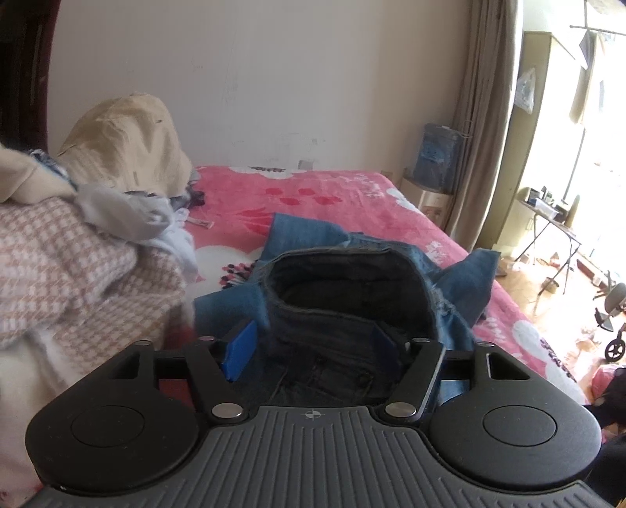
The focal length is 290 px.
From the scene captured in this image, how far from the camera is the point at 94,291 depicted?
0.630 feet

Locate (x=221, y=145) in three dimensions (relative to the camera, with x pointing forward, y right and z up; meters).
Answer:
(1.510, -0.532, 0.633)

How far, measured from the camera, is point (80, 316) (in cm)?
17.8

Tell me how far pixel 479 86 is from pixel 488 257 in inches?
64.75

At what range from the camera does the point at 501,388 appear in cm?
6.2

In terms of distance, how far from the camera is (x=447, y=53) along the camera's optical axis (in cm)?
143.6

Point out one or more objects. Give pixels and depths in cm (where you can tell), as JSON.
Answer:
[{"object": "pink bedspread", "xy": [313, 188], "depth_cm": 79.5}, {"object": "blue water jug", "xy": [436, 156]}, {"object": "folding table", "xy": [548, 219]}, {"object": "beige garment", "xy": [129, 137], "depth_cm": 34.1}]

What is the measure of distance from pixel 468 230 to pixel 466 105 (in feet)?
2.753

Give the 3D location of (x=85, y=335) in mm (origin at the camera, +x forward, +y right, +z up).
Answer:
(177, -188, -64)

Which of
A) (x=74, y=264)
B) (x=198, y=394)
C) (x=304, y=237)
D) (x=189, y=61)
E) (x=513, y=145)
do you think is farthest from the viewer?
(x=513, y=145)

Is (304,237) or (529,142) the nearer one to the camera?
(304,237)

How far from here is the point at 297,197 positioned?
2.352 feet

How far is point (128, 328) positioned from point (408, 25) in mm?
1982

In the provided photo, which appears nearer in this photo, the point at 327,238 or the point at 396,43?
the point at 327,238

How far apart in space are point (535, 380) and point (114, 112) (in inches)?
21.79

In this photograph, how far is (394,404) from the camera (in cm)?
6.3

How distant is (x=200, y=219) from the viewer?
20.89 inches

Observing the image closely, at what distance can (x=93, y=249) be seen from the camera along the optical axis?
0.194 meters
